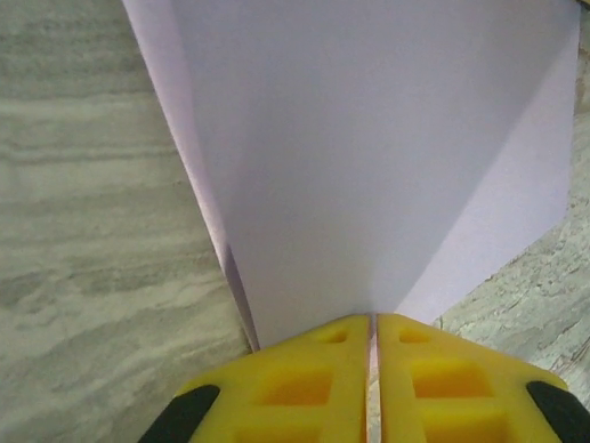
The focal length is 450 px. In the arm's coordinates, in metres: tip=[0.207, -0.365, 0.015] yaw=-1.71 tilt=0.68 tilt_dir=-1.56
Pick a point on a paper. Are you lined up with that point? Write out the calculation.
Paper: pixel (361, 57)
Going straight down, the gripper lands at: (363, 333)
Error right in the picture ≈ 0.000 m
Error up in the picture ≈ 0.058 m
Picture right, in the arm's axes = (cos(yaw), sin(yaw)) = (cos(-1.71), sin(-1.71)) = (-0.139, -0.990)
Picture up, in the arm's axes = (-sin(yaw), cos(yaw)) = (0.990, -0.139)
Move = error right · picture right + error up · picture up = 0.000 · (-0.139, -0.990) + 0.058 · (0.990, -0.139) = (0.057, -0.008) m
Target = tip + move = (0.207, -0.365) + (0.057, -0.008) = (0.264, -0.373) m
Distance to move = √(0.057² + (-0.008)²) = 0.058 m
Lined up (within 0.02 m)? 0.058 ≥ 0.02, so no
